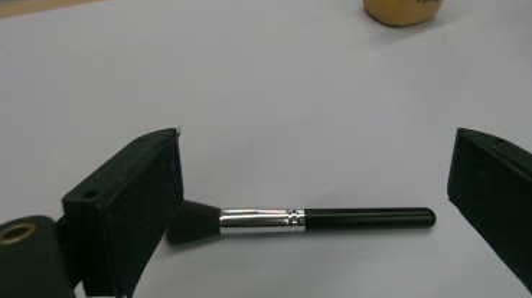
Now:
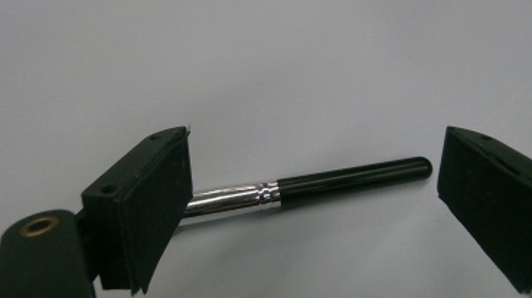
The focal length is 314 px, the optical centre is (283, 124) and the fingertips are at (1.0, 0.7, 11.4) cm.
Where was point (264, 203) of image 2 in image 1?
[291, 226]
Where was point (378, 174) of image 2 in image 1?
[388, 217]
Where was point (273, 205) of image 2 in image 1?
[298, 228]
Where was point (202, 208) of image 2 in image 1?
[237, 221]
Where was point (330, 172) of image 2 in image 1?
[346, 209]
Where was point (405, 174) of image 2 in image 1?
[412, 221]
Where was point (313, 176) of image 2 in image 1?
[332, 210]
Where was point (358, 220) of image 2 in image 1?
[367, 254]
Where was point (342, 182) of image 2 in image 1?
[356, 218]
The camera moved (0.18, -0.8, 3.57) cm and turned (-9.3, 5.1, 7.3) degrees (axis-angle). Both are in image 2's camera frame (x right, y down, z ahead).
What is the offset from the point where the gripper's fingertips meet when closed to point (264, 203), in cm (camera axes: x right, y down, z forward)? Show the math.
Same point in image 1: (291, 226)
Lens distortion: small
With the camera's turn undone = (291, 226) rotated by (9.3, -5.1, -7.3) degrees = (273, 172)
Shift in y = 172 − 203 = -31 px
Pixels from centre = 172 − 124 = 48 px
Depth = (focal length × move down − pixels from centre × move ahead) / shift = (314 × (-0.8) − 48 × 3.57) / (-31) = (-251.2 − 171.36) / (-31) = -422.56 / (-31) = 13.6 cm
Right of the camera = (x − centre x) × depth / focal length = (264 − 283) × 13.6 / 314 = -0.8 cm
Down from the camera = (y − centre y) × depth / focal length = (203 − 124) × 13.6 / 314 = 3.4 cm
Offset = (right, down, depth) − fingertips = (-0.8, 3.4, 13.6) − (1.0, 0.7, 11.4) = (-1.8, 2.7, 2.2) cm
Would the fingertips close on that exact spot? no
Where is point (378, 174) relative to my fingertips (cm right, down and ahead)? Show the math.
Same point in image 1: (388, 217)
Lens distortion: small
With the camera's turn undone = (388, 217) rotated by (9.3, -5.1, -7.3) degrees = (362, 151)
Shift in y = 151 − 174 = -23 px
Pixels from centre = 151 − 124 = 27 px
Depth = (focal length × move down − pixels from centre × move ahead) / shift = (314 × (-0.8) − 27 × 3.57) / (-23) = (-251.2 − 96.39) / (-23) = -347.59 / (-23) = 15.1 cm
Right of the camera = (x − centre x) × depth / focal length = (378 − 283) × 15.1 / 314 = 4.6 cm
Down from the camera = (y − centre y) × depth / focal length = (174 − 124) × 15.1 / 314 = 2.4 cm
Offset = (right, down, depth) − fingertips = (4.6, 2.4, 15.1) − (1.0, 0.7, 11.4) = (3.6, 1.7, 3.7) cm
Would the fingertips close on that exact spot? no
